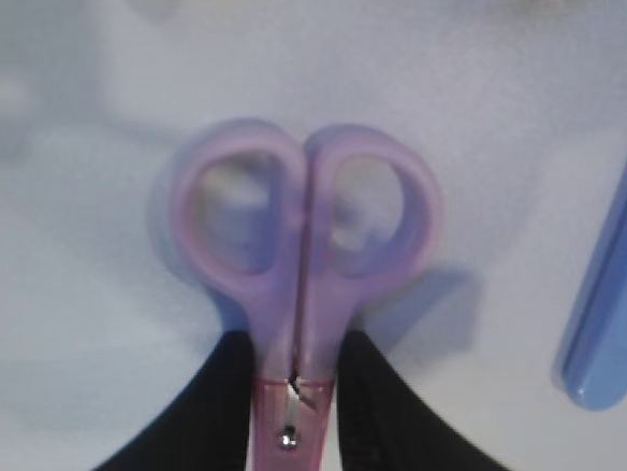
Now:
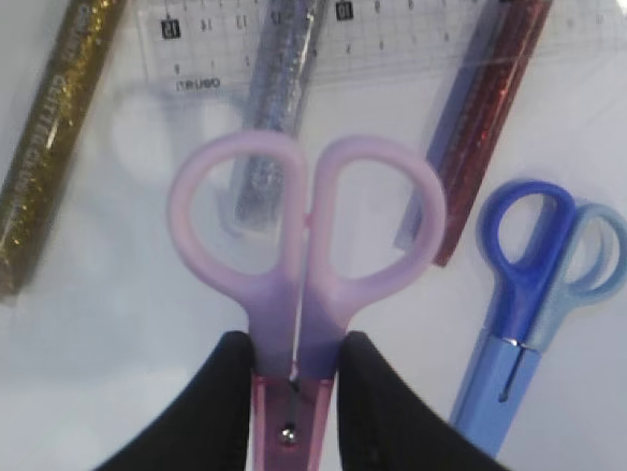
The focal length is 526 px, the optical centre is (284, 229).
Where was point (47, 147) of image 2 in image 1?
out of view
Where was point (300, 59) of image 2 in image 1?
out of view
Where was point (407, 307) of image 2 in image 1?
[507, 84]
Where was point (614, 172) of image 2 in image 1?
out of view
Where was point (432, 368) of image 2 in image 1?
[559, 186]
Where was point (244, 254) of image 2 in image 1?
[179, 43]
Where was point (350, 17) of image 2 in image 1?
out of view
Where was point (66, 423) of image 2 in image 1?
out of view
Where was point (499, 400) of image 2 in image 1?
out of view
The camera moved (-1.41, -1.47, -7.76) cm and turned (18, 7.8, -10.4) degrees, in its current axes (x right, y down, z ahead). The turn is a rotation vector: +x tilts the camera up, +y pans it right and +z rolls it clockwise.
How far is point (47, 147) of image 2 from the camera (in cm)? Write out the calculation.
In image 1: out of view, so can't triangulate
Depth by eye ≈ 15.1 cm
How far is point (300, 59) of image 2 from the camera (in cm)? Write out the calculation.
In image 1: out of view, so can't triangulate
Depth by eye ≈ 15.9 cm
